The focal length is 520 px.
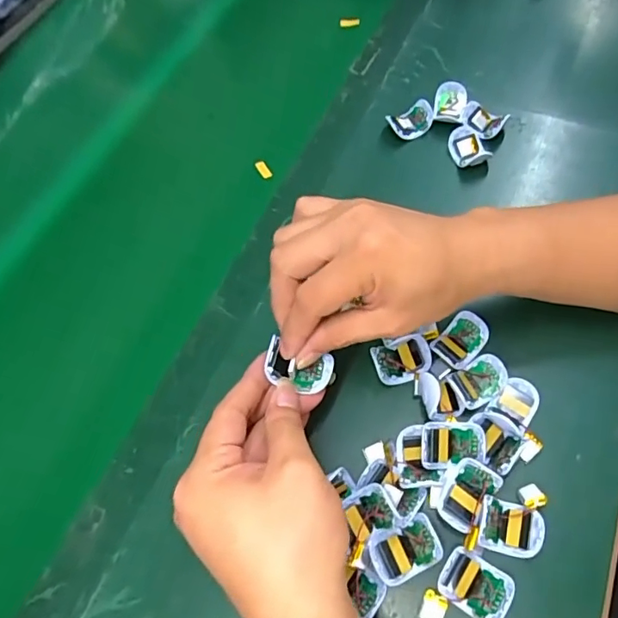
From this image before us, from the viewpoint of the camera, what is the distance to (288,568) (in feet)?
0.82

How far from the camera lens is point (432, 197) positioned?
1.501 feet

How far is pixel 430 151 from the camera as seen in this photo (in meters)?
0.48

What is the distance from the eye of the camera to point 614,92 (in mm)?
473

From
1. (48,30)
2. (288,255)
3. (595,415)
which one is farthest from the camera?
(48,30)

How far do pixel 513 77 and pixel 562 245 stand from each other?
269mm

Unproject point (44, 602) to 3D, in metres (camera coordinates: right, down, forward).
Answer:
(-0.155, 0.179, 0.363)

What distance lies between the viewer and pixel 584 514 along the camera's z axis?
34.5 cm

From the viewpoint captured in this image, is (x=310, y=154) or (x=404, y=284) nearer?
(x=404, y=284)

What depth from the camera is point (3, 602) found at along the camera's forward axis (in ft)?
2.61

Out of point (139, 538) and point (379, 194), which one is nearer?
point (139, 538)

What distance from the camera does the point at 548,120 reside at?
463mm

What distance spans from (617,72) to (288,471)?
506mm

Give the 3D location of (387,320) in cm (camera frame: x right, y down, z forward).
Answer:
(5.0, 0.6, 30.4)

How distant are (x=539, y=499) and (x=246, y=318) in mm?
250

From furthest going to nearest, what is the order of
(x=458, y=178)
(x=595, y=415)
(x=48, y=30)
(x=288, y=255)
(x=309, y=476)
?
(x=48, y=30) → (x=458, y=178) → (x=595, y=415) → (x=288, y=255) → (x=309, y=476)

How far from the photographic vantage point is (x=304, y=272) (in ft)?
1.00

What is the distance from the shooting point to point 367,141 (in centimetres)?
48.8

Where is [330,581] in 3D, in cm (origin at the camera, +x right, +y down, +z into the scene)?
(1.3, 12.6, 25.0)

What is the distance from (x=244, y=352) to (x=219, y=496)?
0.16 metres

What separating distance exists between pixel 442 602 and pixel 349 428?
0.13 metres

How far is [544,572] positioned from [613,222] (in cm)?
24.6

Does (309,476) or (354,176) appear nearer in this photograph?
(309,476)
